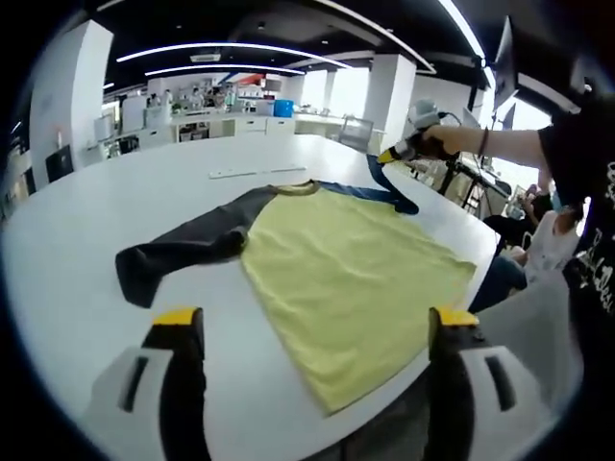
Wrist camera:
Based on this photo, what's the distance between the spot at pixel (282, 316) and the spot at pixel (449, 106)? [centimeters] approximately 534.7 centimeters
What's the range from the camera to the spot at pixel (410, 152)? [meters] approximately 0.389 meters
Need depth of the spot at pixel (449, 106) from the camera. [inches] approximately 132.3 inches
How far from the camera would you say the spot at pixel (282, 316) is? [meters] approximately 0.210 meters
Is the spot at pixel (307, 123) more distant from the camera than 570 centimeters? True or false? false
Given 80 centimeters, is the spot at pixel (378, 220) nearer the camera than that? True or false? true
